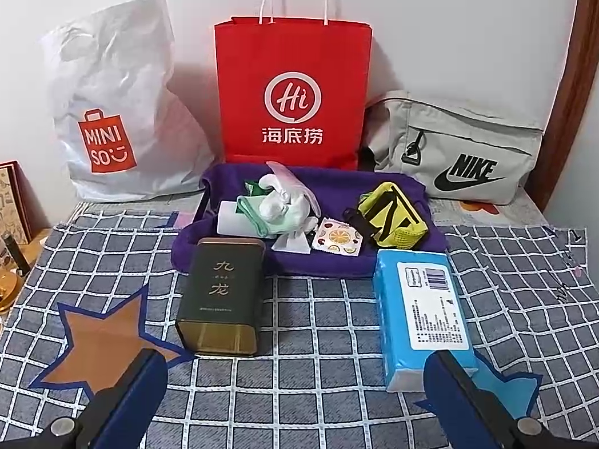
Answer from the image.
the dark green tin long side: 0.13 m
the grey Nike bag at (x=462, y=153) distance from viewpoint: 0.53 m
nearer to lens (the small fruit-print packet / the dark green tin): the dark green tin
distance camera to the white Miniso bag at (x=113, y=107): 0.40 m
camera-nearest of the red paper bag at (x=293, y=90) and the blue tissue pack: the blue tissue pack
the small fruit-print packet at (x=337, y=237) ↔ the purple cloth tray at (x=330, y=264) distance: 0.07 m
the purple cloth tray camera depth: 0.43 m
